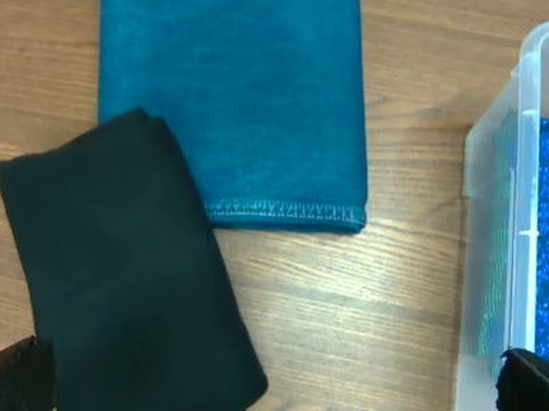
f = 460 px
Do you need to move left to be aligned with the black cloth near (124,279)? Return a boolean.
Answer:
True
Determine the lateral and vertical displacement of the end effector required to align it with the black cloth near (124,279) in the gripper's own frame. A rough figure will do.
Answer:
Aligning the claw with the black cloth near (124,279) in the end effector's frame takes 11 centimetres left and 12 centimetres down.
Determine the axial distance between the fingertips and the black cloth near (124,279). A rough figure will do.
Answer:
Depth-wise, along the approach, the black cloth near (124,279) lies in front of the fingers by 20 centimetres.
